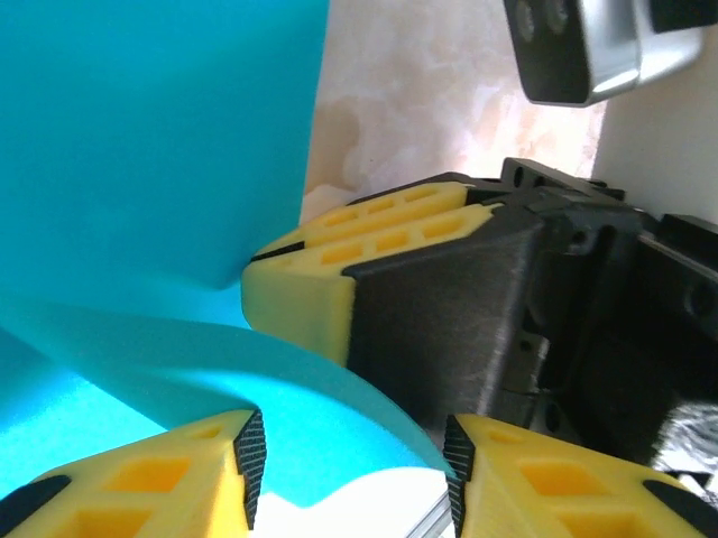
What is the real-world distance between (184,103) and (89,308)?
4.6 cm

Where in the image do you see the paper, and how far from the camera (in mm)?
[146,135], 89 mm

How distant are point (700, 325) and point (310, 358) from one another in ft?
0.232

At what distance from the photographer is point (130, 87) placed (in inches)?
3.29

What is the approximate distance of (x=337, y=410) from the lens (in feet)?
0.288

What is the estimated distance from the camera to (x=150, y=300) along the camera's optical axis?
4.05 inches

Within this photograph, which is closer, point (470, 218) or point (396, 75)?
point (470, 218)

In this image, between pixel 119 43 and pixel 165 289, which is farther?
pixel 165 289

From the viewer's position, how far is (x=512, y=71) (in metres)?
0.197

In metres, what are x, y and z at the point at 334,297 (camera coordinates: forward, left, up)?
(0.088, 0.003, -0.005)

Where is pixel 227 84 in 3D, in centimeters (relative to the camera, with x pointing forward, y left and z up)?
(9.8, 2.8, 4.2)

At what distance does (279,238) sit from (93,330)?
5.5 cm

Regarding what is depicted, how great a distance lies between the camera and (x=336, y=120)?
12.7cm

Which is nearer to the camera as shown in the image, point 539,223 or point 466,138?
point 539,223

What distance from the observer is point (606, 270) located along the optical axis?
0.292 ft

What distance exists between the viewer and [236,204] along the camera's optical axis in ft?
0.365

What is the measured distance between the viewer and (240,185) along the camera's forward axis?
4.34 inches

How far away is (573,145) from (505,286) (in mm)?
263
